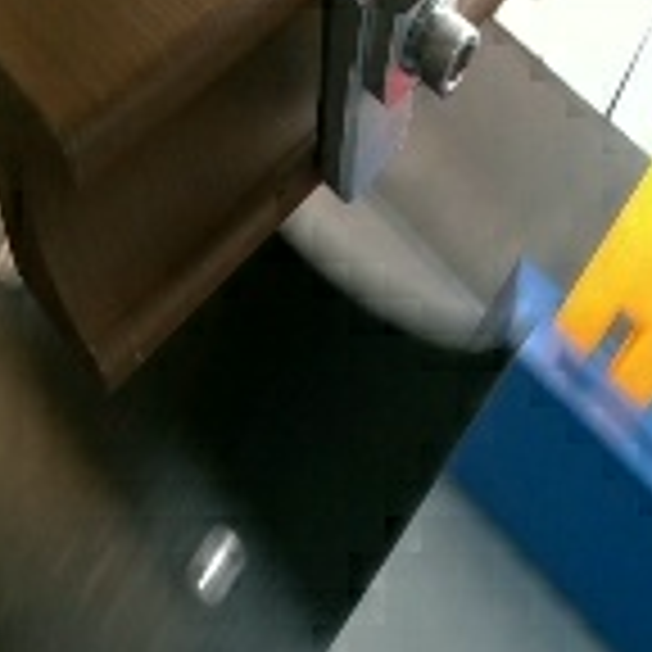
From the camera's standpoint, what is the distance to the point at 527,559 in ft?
0.95

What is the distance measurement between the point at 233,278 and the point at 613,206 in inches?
17.72

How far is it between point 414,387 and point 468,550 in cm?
12.6

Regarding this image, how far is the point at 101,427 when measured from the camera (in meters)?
0.16

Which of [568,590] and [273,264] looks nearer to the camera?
[273,264]

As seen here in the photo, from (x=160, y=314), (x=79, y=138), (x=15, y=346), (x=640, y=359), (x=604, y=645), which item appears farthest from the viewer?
(x=640, y=359)

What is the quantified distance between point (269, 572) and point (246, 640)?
1.9cm

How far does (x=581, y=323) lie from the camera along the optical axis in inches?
14.75

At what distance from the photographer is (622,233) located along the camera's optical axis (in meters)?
0.37

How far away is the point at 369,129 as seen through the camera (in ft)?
0.42

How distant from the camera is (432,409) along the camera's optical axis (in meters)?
0.15

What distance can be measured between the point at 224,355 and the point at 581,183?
45.0cm

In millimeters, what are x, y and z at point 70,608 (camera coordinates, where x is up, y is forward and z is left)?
(-37, 123, 45)

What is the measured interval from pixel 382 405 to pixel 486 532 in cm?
14.5

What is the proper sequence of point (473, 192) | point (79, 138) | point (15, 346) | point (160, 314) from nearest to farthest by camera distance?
point (79, 138), point (160, 314), point (15, 346), point (473, 192)

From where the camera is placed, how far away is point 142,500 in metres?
0.15

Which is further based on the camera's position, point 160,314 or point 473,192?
point 473,192

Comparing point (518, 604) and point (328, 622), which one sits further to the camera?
point (518, 604)

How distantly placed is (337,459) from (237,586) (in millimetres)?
30

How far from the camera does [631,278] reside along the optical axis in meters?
0.37

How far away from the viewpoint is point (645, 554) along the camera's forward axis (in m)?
0.28

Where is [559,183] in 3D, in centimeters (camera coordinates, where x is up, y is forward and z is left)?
(8.4, 55.8, -17.9)

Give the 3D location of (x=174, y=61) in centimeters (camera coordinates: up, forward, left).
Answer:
(2.7, 9.4, 2.1)
